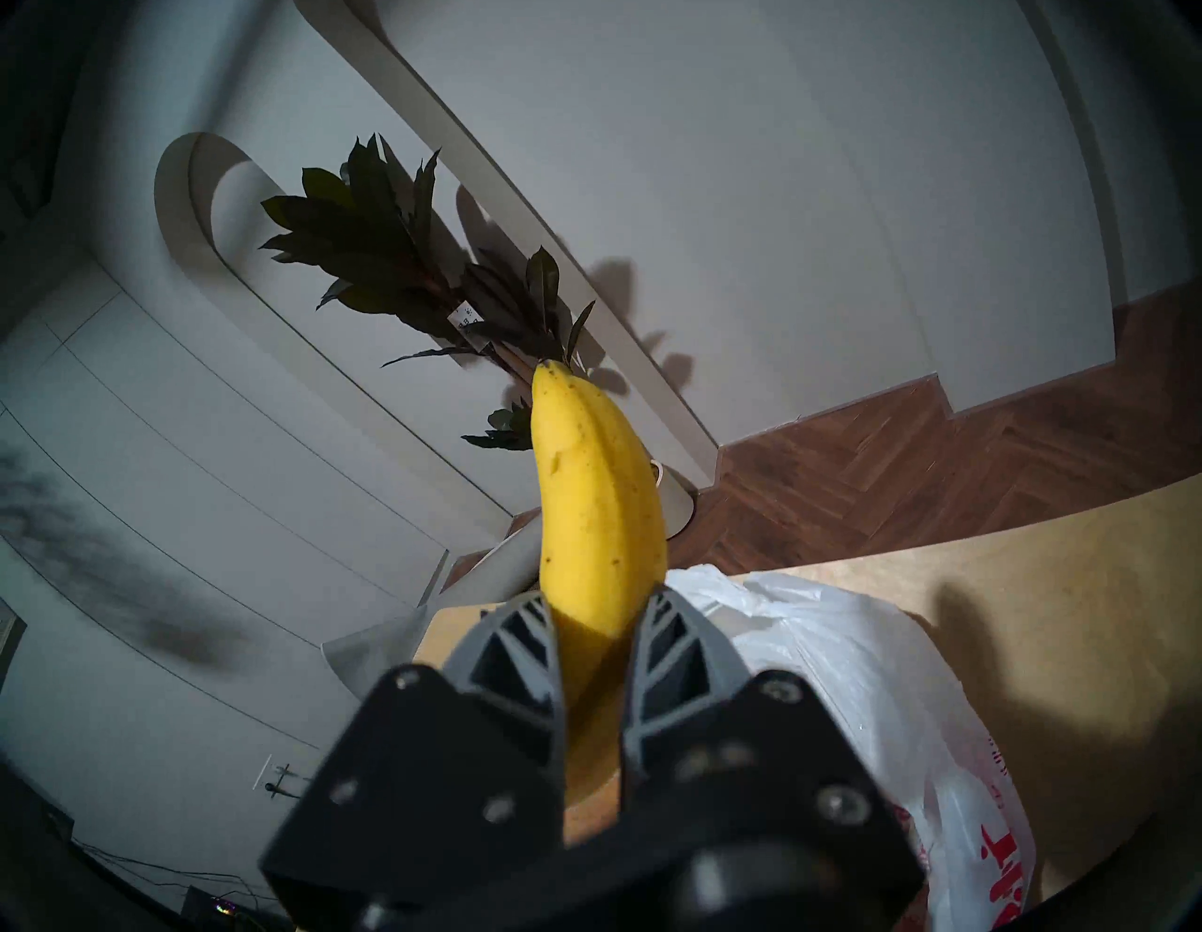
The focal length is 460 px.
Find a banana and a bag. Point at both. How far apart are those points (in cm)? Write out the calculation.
Banana: at (603, 564), depth ≈ 10.9 cm
Bag: at (899, 707), depth ≈ 20.0 cm
Gap in the image plane ≈ 17.5 cm
Depth gap = 20.0 − 10.9 = 9.1 cm
Distance = √(gap in the image plane² + depth gap²) = √(17.5² + 9.1²) = 19.7 cm
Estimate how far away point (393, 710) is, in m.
0.069
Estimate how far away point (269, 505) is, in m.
2.027
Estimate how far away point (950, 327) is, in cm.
103.4
